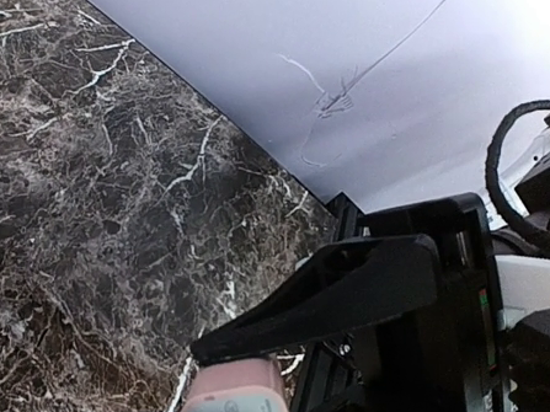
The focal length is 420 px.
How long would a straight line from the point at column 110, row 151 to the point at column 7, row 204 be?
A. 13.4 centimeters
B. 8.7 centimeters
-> A.
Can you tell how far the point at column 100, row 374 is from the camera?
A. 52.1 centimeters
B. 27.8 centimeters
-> B.
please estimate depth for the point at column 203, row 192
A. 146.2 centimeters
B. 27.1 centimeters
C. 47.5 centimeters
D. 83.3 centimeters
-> C.
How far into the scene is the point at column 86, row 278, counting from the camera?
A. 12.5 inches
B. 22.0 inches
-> A.
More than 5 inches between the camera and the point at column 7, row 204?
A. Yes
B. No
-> A.
